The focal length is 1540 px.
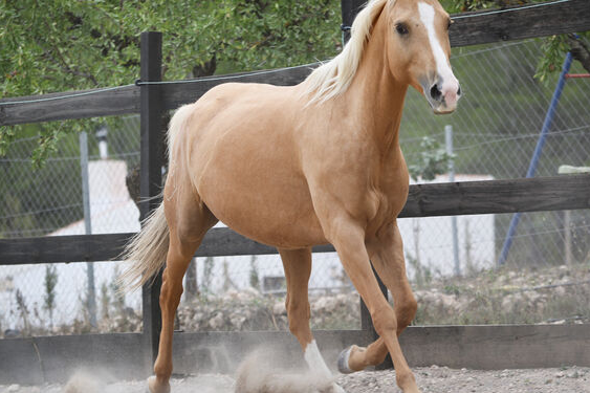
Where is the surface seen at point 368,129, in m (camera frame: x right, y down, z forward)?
(0.33, -0.30, 6.92)

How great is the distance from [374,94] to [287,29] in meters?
6.57

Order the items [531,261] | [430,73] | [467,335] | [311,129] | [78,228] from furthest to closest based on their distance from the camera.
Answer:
[78,228]
[531,261]
[467,335]
[311,129]
[430,73]

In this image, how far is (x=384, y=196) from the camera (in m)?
7.02

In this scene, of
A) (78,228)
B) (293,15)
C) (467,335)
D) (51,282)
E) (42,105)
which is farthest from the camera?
(78,228)

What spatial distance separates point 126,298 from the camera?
1972 centimetres

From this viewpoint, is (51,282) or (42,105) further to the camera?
(51,282)

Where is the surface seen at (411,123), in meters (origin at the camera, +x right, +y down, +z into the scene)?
(2.56, -1.62, 33.89)

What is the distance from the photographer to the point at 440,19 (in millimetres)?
6373

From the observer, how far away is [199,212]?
9064 millimetres

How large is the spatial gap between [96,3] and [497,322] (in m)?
4.78

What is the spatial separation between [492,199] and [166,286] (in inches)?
79.1

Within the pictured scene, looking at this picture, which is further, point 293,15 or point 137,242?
point 293,15

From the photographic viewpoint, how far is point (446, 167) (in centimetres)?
1918

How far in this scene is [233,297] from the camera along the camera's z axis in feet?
55.7

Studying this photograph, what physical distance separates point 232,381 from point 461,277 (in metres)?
6.60

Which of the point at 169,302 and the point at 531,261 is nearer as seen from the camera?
the point at 169,302

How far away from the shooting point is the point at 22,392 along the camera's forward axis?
10.9 metres

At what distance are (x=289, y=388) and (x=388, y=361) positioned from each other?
46.3 inches

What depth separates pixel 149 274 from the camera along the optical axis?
9.67m

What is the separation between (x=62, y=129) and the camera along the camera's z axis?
14404 millimetres

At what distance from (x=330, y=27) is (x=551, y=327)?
575cm

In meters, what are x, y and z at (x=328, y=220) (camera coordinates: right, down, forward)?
(0.15, 0.11, 6.99)
